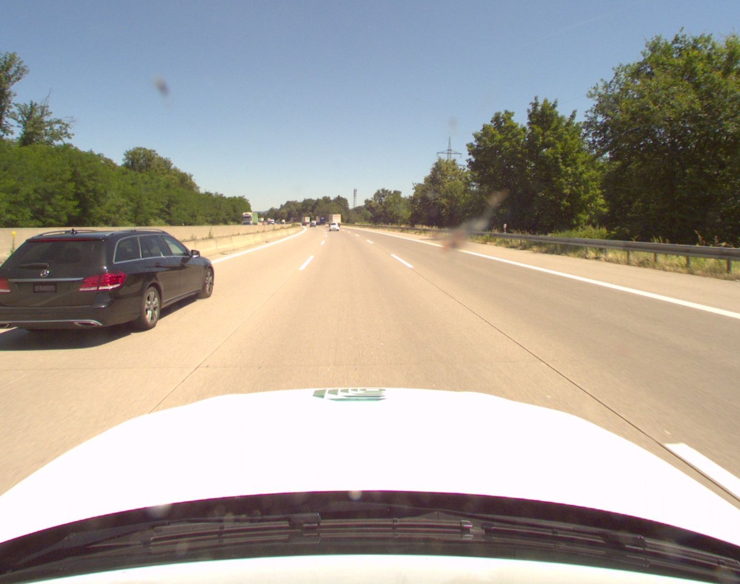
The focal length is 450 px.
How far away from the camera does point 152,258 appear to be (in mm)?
6633

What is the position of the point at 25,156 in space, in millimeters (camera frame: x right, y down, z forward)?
(-35091, -13380, 41983)

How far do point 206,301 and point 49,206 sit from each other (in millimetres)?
44775

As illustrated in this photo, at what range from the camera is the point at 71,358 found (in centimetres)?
478

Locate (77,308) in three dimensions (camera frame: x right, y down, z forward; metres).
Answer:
(-3.28, 0.18, 4.93)

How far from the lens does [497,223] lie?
46.0 m

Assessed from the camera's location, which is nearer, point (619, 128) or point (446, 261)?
point (446, 261)

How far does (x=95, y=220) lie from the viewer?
5003cm

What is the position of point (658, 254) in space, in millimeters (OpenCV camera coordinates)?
(8956, -1251, 14562)

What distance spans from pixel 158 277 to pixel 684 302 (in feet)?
29.4

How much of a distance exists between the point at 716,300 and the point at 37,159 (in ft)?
175

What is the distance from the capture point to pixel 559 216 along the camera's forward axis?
107ft

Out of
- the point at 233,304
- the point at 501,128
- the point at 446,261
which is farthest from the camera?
the point at 501,128

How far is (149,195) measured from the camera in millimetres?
75591

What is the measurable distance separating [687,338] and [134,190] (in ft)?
232

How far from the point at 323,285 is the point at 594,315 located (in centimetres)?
593

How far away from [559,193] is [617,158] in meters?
11.2

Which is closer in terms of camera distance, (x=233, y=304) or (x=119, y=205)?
(x=233, y=304)

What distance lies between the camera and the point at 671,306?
803 cm

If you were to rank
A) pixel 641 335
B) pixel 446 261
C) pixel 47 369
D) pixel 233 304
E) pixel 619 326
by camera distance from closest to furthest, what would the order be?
pixel 47 369, pixel 641 335, pixel 619 326, pixel 233 304, pixel 446 261

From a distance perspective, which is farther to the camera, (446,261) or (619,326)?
(446,261)

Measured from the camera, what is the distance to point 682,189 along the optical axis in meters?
18.5

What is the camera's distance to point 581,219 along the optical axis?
3242 centimetres
